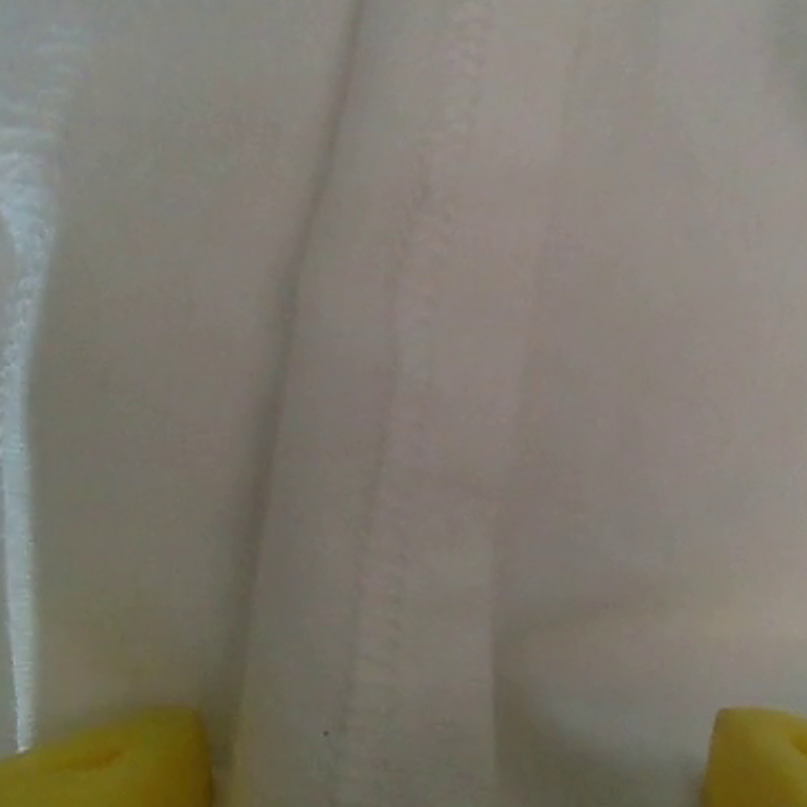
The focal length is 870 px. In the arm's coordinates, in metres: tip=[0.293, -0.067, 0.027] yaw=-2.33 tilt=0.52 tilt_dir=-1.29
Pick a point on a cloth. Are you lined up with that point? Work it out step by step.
Cloth: pixel (578, 327)
Where the gripper would land: (443, 734)
Offset right in the picture ~ 0.019 m
Offset up in the picture ~ 0.047 m
Picture right, in the arm's axes = (cos(yaw), sin(yaw)) = (cos(-2.33), sin(-2.33)) = (-0.688, -0.725)
Picture up, in the arm's axes = (-sin(yaw), cos(yaw)) = (0.725, -0.688)
Move = offset right * picture right + offset up * picture up = 0.019 * (-0.688, -0.725) + 0.047 * (0.725, -0.688) = (0.021, -0.046) m
Target = tip + move = (0.293, -0.067) + (0.021, -0.046) = (0.314, -0.113) m
Distance to move = sqrt(0.021**2 + (-0.046)**2) = 0.051 m
Lined up (within 0.02 m)? 0.051 >= 0.02, so no
